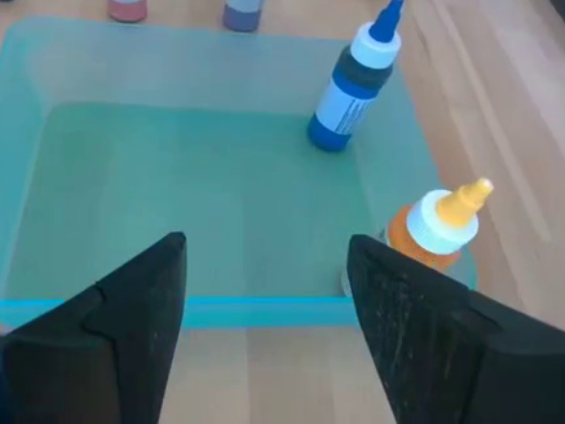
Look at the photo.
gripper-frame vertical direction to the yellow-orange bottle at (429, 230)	Down
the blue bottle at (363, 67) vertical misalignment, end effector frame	Up: 4 cm
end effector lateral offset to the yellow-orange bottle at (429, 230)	Right: 8 cm
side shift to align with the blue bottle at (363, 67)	Right: 7 cm
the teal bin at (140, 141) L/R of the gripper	Left
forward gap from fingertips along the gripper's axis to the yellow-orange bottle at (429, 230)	8 cm
